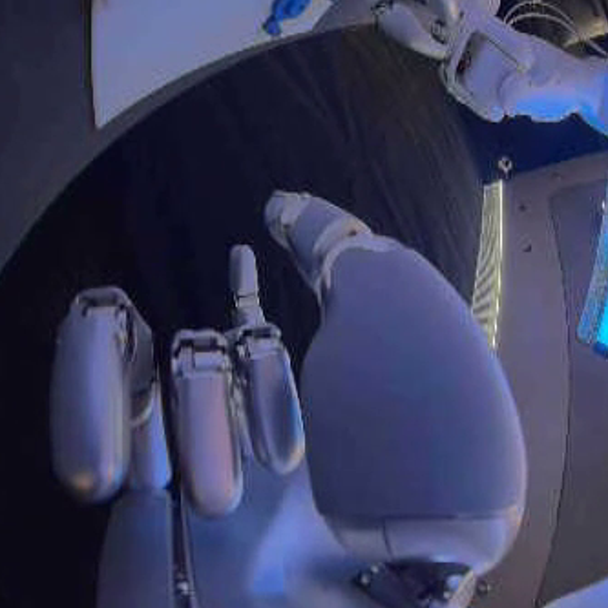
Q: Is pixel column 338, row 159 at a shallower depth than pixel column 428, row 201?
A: Yes.
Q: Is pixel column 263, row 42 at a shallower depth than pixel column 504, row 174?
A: Yes.
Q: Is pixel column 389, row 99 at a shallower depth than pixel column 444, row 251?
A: Yes.
